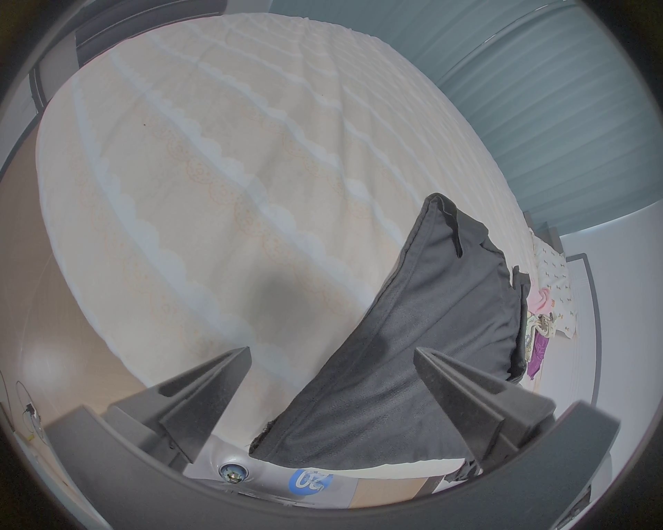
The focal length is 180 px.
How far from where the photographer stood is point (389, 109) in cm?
23.8

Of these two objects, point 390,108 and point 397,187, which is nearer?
point 397,187

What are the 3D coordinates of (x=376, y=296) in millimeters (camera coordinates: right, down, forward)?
(38, 26, 146)

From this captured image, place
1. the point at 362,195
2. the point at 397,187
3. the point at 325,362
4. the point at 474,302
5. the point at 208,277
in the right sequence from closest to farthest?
the point at 208,277
the point at 325,362
the point at 362,195
the point at 397,187
the point at 474,302

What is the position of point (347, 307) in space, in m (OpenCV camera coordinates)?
(0.012, 0.032, 0.132)

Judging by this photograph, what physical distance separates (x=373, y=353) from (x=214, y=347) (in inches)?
4.36

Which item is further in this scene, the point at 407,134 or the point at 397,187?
the point at 407,134

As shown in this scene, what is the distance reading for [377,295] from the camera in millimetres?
146

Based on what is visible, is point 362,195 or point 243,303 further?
point 362,195

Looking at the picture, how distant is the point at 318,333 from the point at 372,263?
0.072 meters

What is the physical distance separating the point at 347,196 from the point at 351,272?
2.65 inches

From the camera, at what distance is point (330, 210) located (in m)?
0.142

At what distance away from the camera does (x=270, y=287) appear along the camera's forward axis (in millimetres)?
112

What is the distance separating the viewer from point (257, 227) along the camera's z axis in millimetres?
116

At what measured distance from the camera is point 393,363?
0.439 feet

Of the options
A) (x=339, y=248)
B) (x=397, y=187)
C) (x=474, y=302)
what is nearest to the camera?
(x=339, y=248)

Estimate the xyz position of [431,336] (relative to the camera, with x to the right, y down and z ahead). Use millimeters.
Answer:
(104, 73, 162)

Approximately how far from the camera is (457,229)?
220mm

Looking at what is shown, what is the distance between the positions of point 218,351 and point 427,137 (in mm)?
436

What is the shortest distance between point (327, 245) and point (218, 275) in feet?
0.258

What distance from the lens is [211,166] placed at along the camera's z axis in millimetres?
107

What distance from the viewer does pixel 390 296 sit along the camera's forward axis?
0.147 meters

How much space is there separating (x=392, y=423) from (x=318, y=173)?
0.763 ft
